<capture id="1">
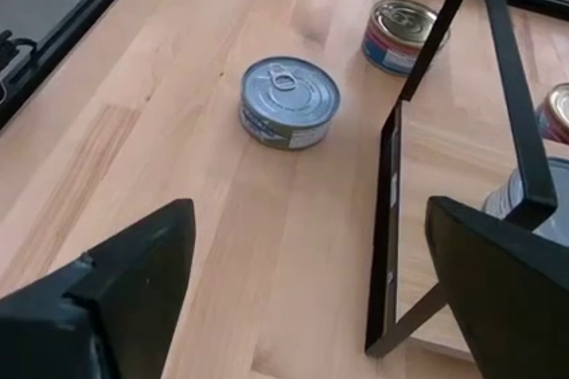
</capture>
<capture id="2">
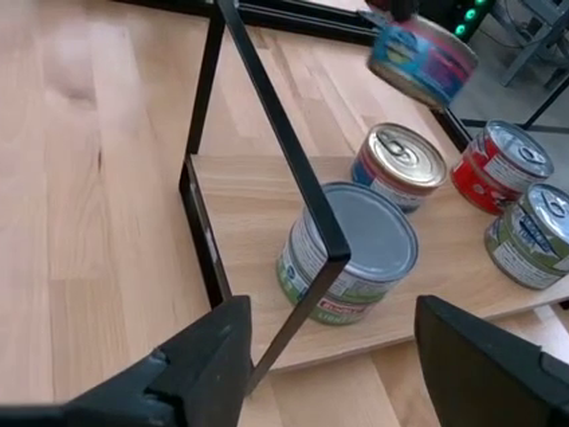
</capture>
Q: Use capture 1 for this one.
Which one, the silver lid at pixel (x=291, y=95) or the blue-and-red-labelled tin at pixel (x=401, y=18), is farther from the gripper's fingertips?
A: blue-and-red-labelled tin
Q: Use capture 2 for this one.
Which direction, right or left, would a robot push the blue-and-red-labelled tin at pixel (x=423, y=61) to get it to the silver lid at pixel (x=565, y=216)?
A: right
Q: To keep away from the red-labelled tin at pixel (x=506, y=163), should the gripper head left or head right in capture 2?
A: left
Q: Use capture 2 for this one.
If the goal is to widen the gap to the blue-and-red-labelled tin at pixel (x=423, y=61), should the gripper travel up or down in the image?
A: down
